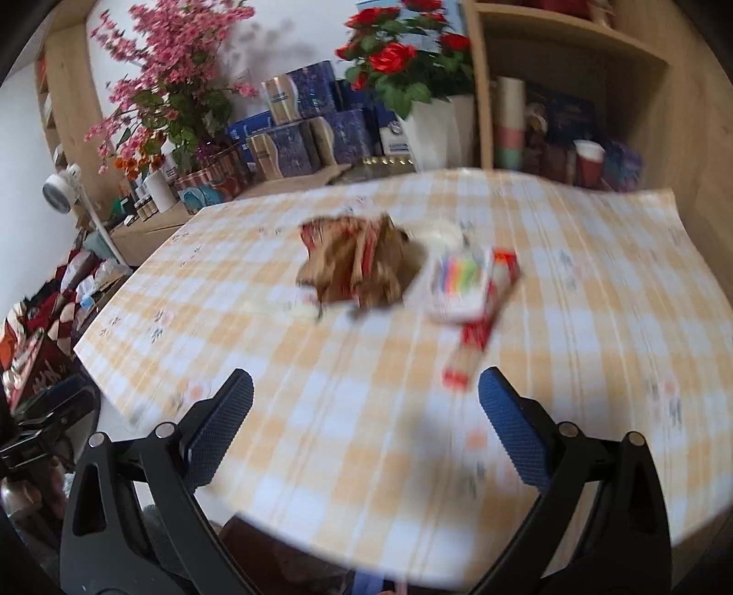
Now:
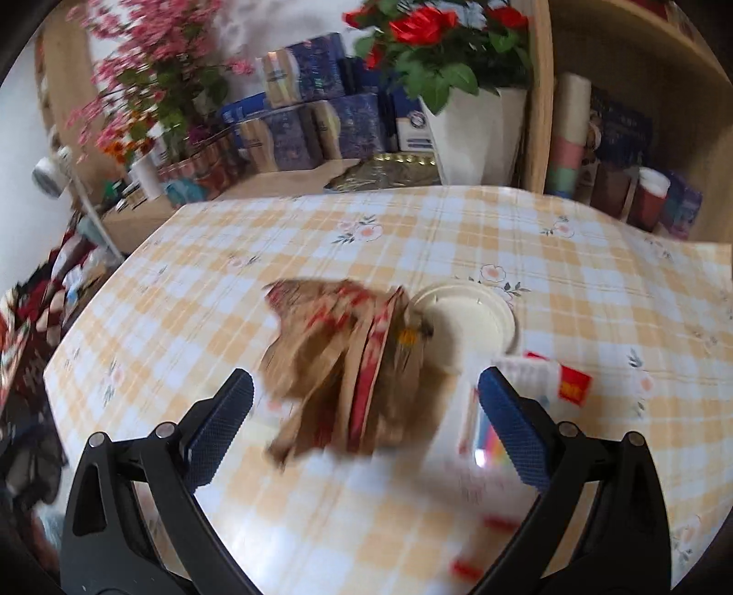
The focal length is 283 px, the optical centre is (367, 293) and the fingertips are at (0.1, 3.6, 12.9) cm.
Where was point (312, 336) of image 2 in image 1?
[335, 240]
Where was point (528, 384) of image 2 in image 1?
[472, 259]
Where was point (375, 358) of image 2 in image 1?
[374, 238]
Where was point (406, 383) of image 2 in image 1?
[393, 256]
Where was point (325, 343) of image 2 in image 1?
[343, 243]
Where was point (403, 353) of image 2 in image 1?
[389, 240]
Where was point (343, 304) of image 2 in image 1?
[352, 223]
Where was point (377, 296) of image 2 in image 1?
[371, 218]
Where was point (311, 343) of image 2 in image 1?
[335, 243]
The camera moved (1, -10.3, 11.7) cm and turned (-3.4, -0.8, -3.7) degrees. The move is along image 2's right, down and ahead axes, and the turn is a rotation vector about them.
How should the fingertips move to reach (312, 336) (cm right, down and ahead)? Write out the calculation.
In image 1: (335, 240)
Lens distortion: small
Without the rotation = (335, 240) rotated by (3.4, 0.8, 3.7) degrees = (343, 221)
Parallax in y = 221 - 336 = -115 px
Pixels from centre = 221 - 293 = -72 px
Depth = (focal length * move down - pixels from centre * move ahead) / parallax = (283 * (-10.3) - (-72) * 11.7) / (-115) = (-2914.9 - (-842.4)) / (-115) = -2072.5 / (-115) = 18.0 cm
Right of the camera = (x - centre x) * depth / focal length = (312 - 367) * 18.0 / 283 = -3.5 cm
Down from the camera = (y - centre y) * depth / focal length = (336 - 293) * 18.0 / 283 = 2.7 cm
Offset = (right, down, depth) - fingertips = (-3.5, 2.7, 18.0) - (0.1, 3.6, 12.9) = (-3.6, -0.9, 5.1) cm
Is that point where the fingertips would close? no
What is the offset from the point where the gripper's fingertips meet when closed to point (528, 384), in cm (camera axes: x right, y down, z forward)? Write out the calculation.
In image 1: (472, 259)
Lens distortion: too large to triangulate
Estimated depth ~ 14.8 cm
Right of the camera ~ 10.0 cm
Down from the camera ~ 5.6 cm
Offset = (right, down, depth) - fingertips = (10.0, 5.6, 14.8) - (0.1, 3.6, 12.9) = (9.9, 2.0, 1.9) cm
Is that point where the fingertips would close? no
